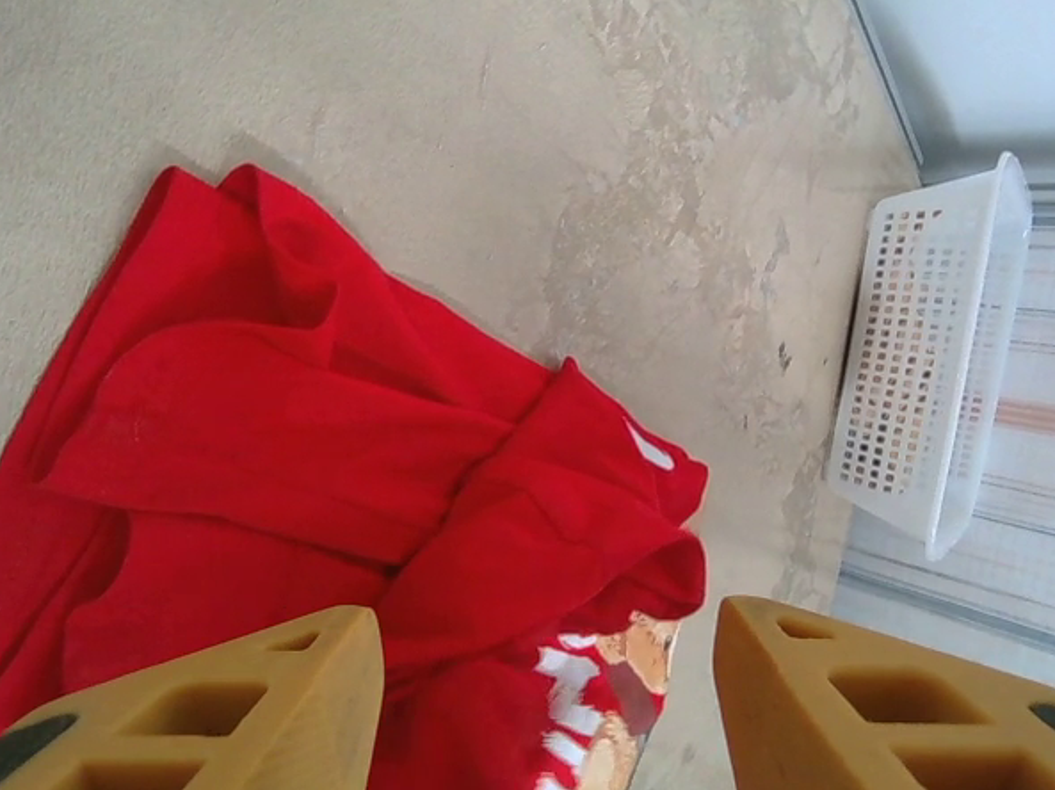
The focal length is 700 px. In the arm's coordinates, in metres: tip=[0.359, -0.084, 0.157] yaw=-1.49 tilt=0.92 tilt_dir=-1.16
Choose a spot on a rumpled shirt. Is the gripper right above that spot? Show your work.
Rumpled shirt: pixel (294, 470)
Where the gripper would land: (133, 444)
Gap right in the picture ≈ 0.044 m
Gap up in the picture ≈ -0.018 m
Picture right, in the arm's axes = (cos(yaw), sin(yaw)) = (cos(-1.49), sin(-1.49)) = (0.081, -0.997)
Picture up, in the arm's axes = (-sin(yaw), cos(yaw)) = (0.997, 0.081)
Move = gap right * picture right + gap up * picture up = 0.044 * (0.081, -0.997) + (-0.018) * (0.997, 0.081) = (-0.014, -0.045) m
New position = tip + move = (0.359, -0.084) + (-0.014, -0.045) = (0.345, -0.129) m
Length of the move = sqrt((-0.014)^2 + (-0.045)^2) = 0.047 m
Lined up (within 0.02 m)? 0.047 >= 0.02, so no
